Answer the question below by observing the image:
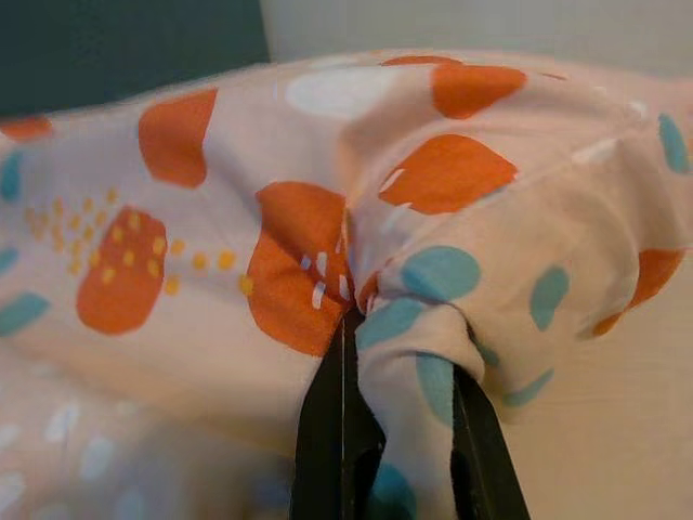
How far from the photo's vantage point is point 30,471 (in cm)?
9.5

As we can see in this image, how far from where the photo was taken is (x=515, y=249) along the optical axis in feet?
0.259

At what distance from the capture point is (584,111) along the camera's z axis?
0.346ft

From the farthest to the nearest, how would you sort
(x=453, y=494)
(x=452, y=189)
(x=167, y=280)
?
1. (x=167, y=280)
2. (x=452, y=189)
3. (x=453, y=494)

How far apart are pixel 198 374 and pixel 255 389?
1.5 cm

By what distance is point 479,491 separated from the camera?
61 millimetres

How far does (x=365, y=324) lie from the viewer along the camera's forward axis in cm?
7.8

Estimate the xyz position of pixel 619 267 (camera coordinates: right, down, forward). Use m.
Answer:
(0.059, 0.003, 0.095)

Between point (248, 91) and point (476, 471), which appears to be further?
point (248, 91)

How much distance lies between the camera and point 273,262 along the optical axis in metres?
0.108

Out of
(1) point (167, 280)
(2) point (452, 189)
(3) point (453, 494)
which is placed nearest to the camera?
(3) point (453, 494)

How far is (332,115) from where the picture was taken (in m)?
0.106

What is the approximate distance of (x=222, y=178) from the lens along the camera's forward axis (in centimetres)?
11.5

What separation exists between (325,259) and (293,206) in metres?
0.015

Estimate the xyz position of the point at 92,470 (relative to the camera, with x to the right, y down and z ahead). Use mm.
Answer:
(-54, 45, 92)

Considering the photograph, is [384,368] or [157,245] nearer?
[384,368]

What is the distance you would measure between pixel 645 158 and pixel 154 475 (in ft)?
0.418

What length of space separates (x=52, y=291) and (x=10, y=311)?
0.038 feet

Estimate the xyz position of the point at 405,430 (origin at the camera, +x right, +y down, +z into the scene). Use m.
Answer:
(0.008, 0.025, 0.062)

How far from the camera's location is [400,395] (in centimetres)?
6.5

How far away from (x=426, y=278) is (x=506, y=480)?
0.031 meters

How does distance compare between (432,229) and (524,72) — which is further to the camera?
(524,72)
